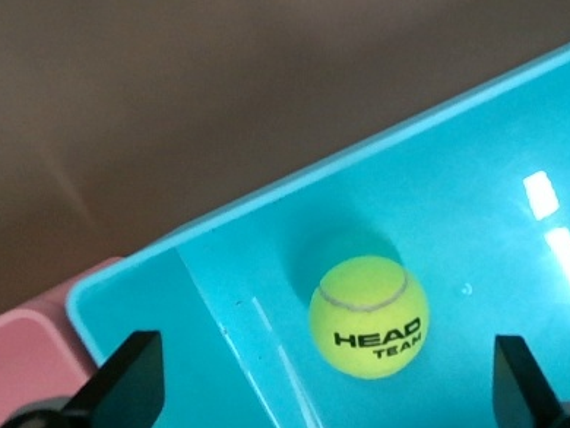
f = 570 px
Edge to edge, the yellow-green tennis ball located at (369, 311) spans 61 mm.
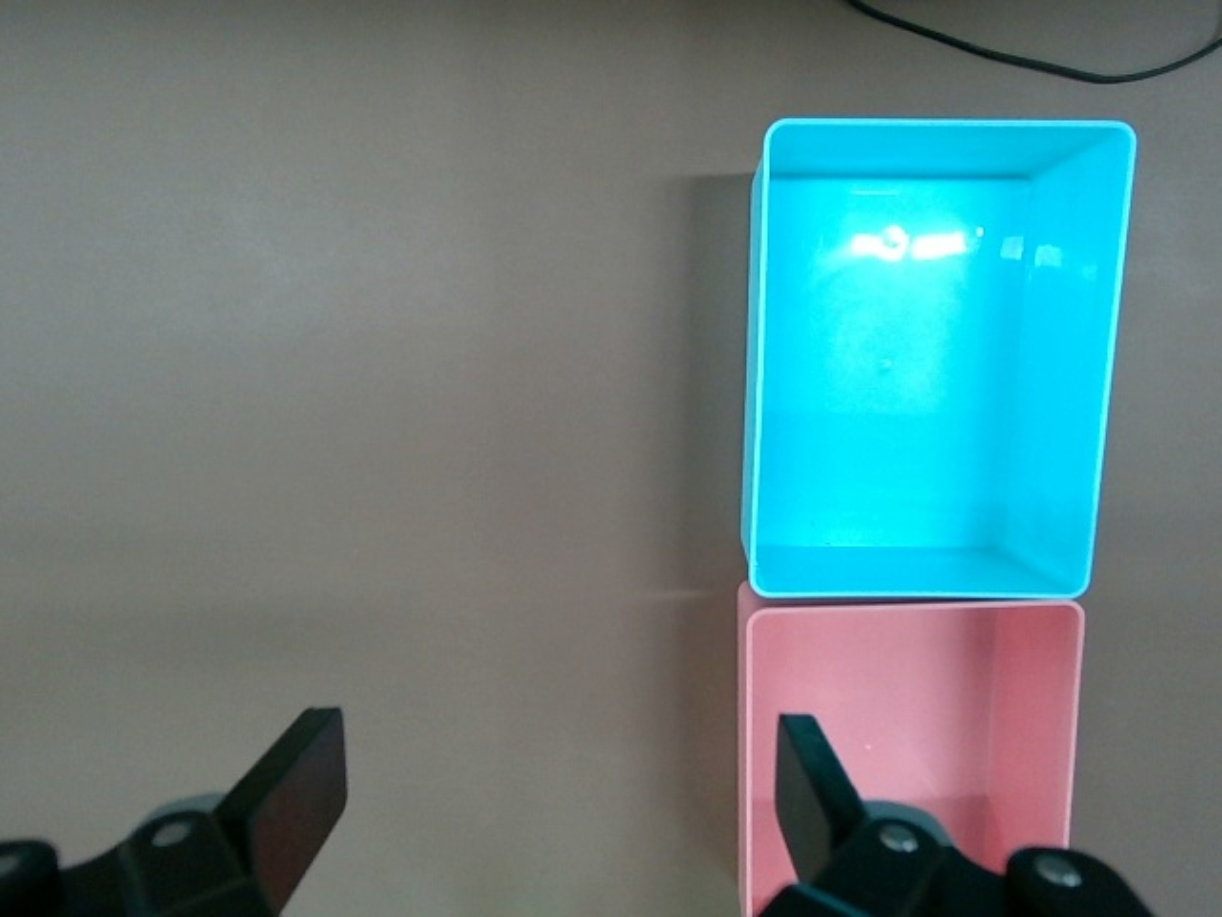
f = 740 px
Edge to edge, the blue bin located at (940, 258) spans 246 mm.
